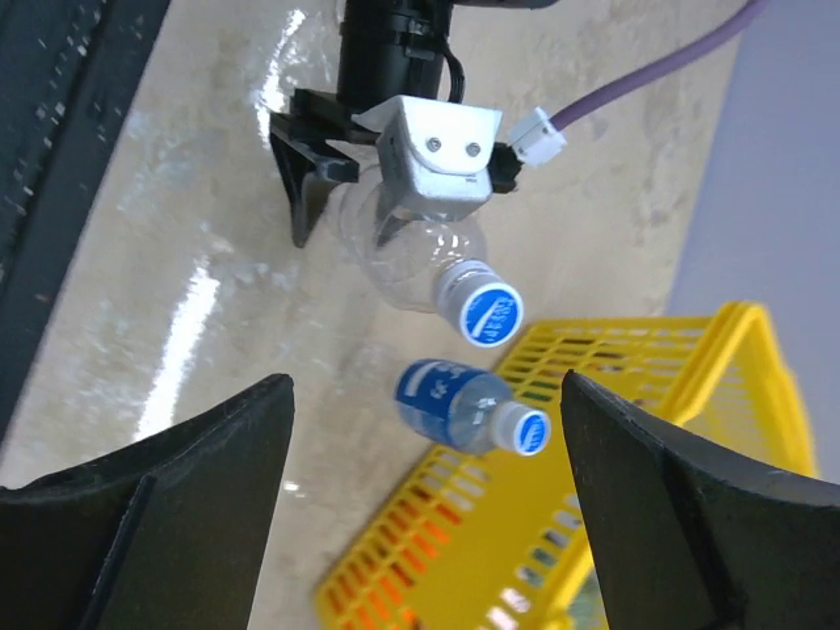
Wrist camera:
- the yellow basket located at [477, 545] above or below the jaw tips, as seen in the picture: Below
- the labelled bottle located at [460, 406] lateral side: Right
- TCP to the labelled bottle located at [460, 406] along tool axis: 10 centimetres
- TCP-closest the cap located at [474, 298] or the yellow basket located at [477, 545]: The cap
